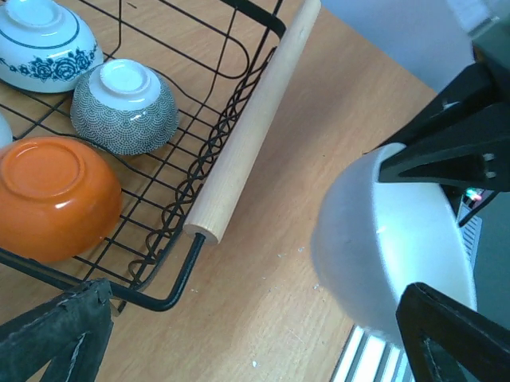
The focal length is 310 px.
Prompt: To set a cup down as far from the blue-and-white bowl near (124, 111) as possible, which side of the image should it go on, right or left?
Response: right

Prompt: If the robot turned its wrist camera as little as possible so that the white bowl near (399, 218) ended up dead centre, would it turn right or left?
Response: right

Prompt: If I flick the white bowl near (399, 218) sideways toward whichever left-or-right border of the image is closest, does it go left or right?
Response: right

